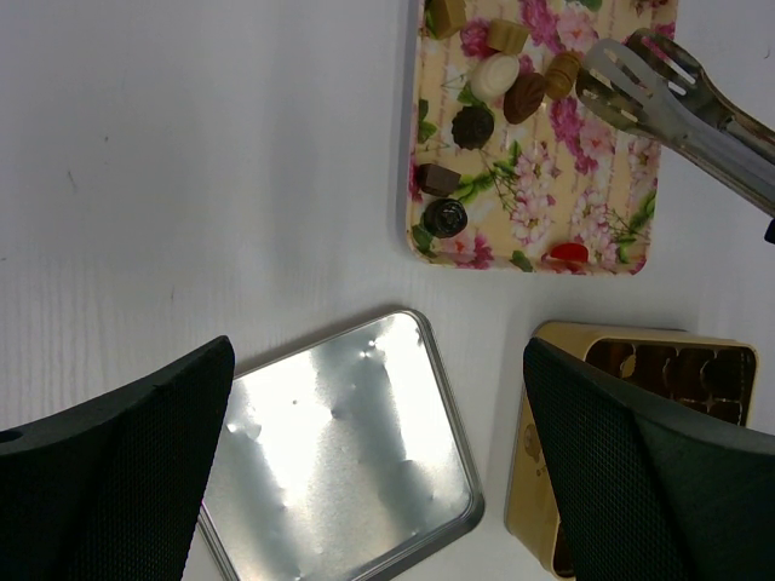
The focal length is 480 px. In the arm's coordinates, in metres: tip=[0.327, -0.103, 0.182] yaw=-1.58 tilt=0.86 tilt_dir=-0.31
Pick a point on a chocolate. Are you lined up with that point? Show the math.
Chocolate: at (475, 121)
Where the gripper would land, going straight down: (295, 305)
Error right in the picture: about 0.121 m
Error up in the picture: about 0.123 m
Picture right, in the arm's axes = (cos(yaw), sin(yaw)) = (cos(-1.58), sin(-1.58)) = (-0.009, -1.000)
Picture up, in the arm's axes = (-sin(yaw), cos(yaw)) = (1.000, -0.009)
Move = error right * picture right + error up * picture up = 0.121 * (-0.009, -1.000) + 0.123 * (1.000, -0.009) = (0.122, -0.122) m
Goal = tip + move = (0.327, -0.103) + (0.122, -0.122) = (0.449, -0.225) m
Distance to move = sqrt(0.122^2 + (-0.122)^2) = 0.173 m
Lined up (within 0.02 m)? 0.173 >= 0.02, so no
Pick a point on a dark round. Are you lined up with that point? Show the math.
Dark round: at (445, 218)
Where the gripper would land, going straight down: (295, 305)
Error right in the picture: about 0.096 m
Error up in the picture: about 0.056 m
Picture right, in the arm's axes = (cos(yaw), sin(yaw)) = (cos(-1.58), sin(-1.58)) = (-0.009, -1.000)
Picture up, in the arm's axes = (-sin(yaw), cos(yaw)) = (1.000, -0.009)
Move = error right * picture right + error up * picture up = 0.096 * (-0.009, -1.000) + 0.056 * (1.000, -0.009) = (0.055, -0.097) m
Goal = tip + move = (0.327, -0.103) + (0.055, -0.097) = (0.382, -0.200) m
Distance to move = sqrt(0.055^2 + (-0.097)^2) = 0.112 m
Lined up (within 0.02 m)? 0.112 >= 0.02, so no
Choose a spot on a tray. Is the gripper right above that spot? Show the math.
Tray: at (343, 477)
Where the gripper would land, going straight down: (295, 305)
Error right in the picture: about 0.031 m
Error up in the picture: about -0.122 m
Picture right, in the arm's axes = (cos(yaw), sin(yaw)) = (cos(-1.58), sin(-1.58)) = (-0.009, -1.000)
Picture up, in the arm's axes = (-sin(yaw), cos(yaw)) = (1.000, -0.009)
Move = error right * picture right + error up * picture up = 0.031 * (-0.009, -1.000) + (-0.122) * (1.000, -0.009) = (-0.122, -0.030) m
Goal = tip + move = (0.327, -0.103) + (-0.122, -0.030) = (0.205, -0.133) m
Distance to move = sqrt((-0.122)^2 + (-0.030)^2) = 0.126 m
Lined up (within 0.02 m)? 0.126 >= 0.02, so no
